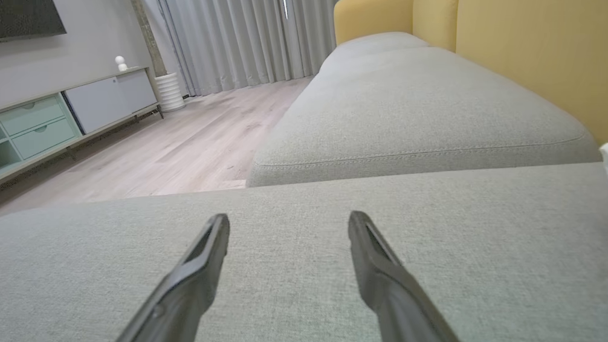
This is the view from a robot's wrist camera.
What's the depth to the wooden floor near (199,144)? [feet]
=> 6.2 feet
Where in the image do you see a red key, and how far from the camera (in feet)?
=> I can't find the red key in this picture.
Where in the image do you see a yellow backrest, and how far from the camera (in feet)?
=> (550,34), 2.0 feet
Quick one: depth of the grey sofa cushion near (410,107)? [feet]
=> 1.8 feet
Need depth of the spot at (131,98) from the camera. [feet]
=> 8.3 feet
